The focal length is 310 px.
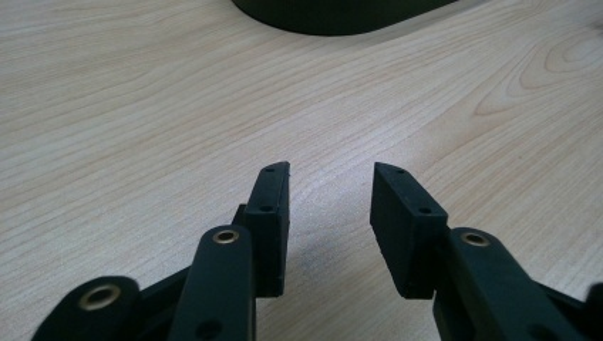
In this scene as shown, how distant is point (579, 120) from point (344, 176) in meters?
0.144

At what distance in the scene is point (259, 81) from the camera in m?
0.179

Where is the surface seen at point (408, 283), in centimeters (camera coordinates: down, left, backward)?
(2.9, -2.7, -7.7)

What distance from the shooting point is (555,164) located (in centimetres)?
15.3

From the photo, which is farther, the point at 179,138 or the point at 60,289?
the point at 179,138

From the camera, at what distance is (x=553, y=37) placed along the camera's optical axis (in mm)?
221

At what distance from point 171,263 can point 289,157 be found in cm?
6.9

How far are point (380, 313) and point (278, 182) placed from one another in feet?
0.208

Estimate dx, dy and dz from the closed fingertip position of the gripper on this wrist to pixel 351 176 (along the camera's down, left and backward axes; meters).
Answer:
(-0.003, -0.013, -0.031)

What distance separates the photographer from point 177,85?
0.174 m

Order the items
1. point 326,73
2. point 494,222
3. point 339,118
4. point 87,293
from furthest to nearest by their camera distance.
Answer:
point 326,73, point 339,118, point 494,222, point 87,293

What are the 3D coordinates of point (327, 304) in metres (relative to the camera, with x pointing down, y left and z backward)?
(0.049, -0.010, -0.111)

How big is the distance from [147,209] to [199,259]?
81 mm

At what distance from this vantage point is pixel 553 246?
12.7 centimetres

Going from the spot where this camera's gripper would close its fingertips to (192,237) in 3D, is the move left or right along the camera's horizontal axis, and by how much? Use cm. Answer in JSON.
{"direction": "left", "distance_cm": 5.4}

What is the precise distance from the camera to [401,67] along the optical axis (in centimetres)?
19.3

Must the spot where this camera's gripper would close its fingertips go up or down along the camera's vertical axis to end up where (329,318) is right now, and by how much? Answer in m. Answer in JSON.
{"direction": "down", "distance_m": 0.046}

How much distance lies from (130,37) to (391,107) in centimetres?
17.0

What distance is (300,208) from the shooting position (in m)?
0.133

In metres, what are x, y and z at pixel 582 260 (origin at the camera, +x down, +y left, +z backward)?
(0.037, -0.115, -0.124)

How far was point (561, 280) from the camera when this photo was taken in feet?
0.392

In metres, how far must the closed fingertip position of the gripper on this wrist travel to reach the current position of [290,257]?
0.032

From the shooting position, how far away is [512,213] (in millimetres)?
136

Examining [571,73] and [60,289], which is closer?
[60,289]

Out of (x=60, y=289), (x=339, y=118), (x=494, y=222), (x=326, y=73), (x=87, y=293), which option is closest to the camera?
(x=87, y=293)

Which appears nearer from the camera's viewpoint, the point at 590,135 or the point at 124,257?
the point at 124,257
